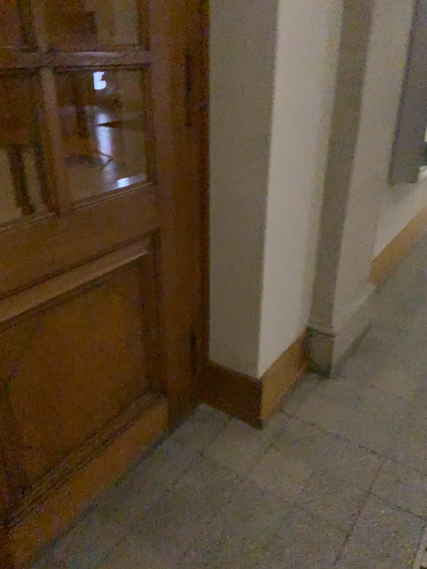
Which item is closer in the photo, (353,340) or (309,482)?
(309,482)

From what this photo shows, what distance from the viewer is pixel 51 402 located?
1.36 m

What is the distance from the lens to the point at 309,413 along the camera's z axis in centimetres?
207

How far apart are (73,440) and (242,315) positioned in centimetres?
78

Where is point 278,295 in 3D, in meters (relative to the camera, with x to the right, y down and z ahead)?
(0.27, 0.07, 1.98)

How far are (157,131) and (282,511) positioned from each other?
133 cm

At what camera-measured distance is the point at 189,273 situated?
6.02 ft

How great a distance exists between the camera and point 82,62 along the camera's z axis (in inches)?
46.0

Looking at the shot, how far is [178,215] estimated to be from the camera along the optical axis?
164 cm

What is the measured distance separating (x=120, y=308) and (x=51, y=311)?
0.28 m

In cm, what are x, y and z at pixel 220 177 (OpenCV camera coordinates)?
(3, -36, 169)

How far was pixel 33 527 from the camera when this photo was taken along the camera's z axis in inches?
55.8

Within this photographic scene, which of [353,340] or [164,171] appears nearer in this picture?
[164,171]

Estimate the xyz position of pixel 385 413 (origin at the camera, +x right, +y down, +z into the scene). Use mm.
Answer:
(752, 590, 2068)

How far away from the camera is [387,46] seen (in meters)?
1.84

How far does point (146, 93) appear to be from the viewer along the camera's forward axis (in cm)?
144

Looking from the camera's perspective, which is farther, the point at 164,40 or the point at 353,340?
the point at 353,340

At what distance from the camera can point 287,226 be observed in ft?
6.24

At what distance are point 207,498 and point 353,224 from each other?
1.36 m

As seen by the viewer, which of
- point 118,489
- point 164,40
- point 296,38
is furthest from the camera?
point 118,489

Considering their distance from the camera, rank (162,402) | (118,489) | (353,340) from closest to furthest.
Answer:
1. (118,489)
2. (162,402)
3. (353,340)

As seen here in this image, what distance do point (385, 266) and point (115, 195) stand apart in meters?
2.48

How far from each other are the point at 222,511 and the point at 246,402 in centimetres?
49
